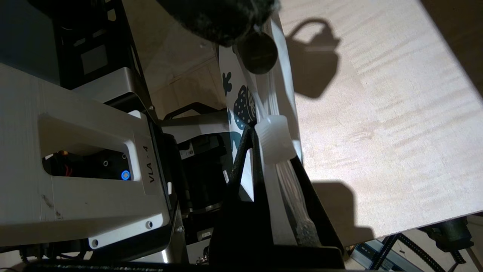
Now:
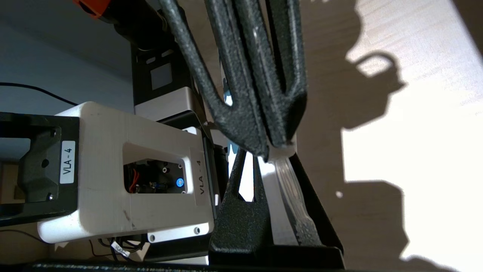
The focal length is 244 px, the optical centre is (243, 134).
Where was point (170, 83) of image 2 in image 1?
[105, 65]
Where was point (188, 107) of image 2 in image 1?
[129, 89]
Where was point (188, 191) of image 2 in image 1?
[135, 178]
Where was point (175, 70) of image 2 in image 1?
[110, 52]
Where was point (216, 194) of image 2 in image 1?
[169, 182]
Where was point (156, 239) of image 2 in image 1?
[100, 244]
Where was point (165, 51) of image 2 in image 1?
[97, 31]
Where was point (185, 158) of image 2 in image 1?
[128, 143]
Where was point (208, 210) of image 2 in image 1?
[161, 200]
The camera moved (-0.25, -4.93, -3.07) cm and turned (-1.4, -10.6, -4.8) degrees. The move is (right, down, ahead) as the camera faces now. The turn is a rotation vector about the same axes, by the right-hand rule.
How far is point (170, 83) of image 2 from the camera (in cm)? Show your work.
In image 1: (105, 65)
Lens distortion: small
Corrected for the turn = (105, 65) rotated by (1.4, 10.6, 4.8) degrees = (165, 55)
Shift in y = 55 - 83 = -28 px
Pixels from centre = 55 - 134 = -79 px
Depth = (focal length * move down - pixels from centre * move ahead) / shift = (244 * (-4.93) - (-79) * (-3.07)) / (-28) = (-1202.92 - 242.53) / (-28) = -1445.45 / (-28) = 51.6 cm
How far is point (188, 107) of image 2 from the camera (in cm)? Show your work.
In image 1: (129, 89)
Lens distortion: small
Corrected for the turn = (129, 89) rotated by (1.4, 10.6, 4.8) degrees = (184, 79)
Shift in y = 79 - 107 = -28 px
Pixels from centre = 79 - 134 = -55 px
Depth = (focal length * move down - pixels from centre * move ahead) / shift = (244 * (-4.93) - (-55) * (-3.07)) / (-28) = (-1202.92 - 168.85) / (-28) = -1371.77 / (-28) = 49.0 cm
